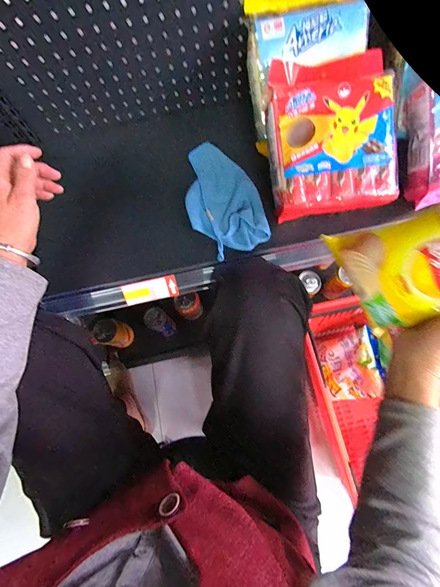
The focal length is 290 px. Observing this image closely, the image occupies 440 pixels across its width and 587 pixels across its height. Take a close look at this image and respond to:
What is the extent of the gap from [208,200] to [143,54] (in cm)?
25.6

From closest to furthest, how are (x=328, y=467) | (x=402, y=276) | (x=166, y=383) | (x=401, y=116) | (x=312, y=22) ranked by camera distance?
(x=402, y=276), (x=312, y=22), (x=401, y=116), (x=328, y=467), (x=166, y=383)

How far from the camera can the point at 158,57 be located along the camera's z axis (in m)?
0.482

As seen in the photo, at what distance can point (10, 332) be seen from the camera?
0.360 metres

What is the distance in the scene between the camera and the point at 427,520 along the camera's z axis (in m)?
0.296

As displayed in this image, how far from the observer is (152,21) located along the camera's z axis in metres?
0.436

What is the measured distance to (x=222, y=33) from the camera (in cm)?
47.3

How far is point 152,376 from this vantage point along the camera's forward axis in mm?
843

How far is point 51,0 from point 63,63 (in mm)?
82

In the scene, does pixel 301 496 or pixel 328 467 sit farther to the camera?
pixel 328 467

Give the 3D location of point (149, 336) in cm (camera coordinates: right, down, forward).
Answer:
(-19.4, 11.8, 78.8)

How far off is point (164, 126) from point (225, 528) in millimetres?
685

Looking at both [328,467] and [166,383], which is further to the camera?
[166,383]

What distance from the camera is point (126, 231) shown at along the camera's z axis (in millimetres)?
729

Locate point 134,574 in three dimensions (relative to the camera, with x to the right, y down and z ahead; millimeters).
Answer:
(-75, 244, 248)

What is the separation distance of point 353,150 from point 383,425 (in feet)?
1.283

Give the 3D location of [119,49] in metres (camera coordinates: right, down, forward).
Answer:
(-0.163, -0.395, 0.463)

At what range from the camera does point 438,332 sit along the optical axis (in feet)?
1.084

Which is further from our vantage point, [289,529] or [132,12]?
[132,12]

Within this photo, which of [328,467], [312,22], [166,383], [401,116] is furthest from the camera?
[166,383]

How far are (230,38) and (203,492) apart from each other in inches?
26.69

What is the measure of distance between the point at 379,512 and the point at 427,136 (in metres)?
0.523

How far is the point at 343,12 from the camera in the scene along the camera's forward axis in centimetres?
43.3
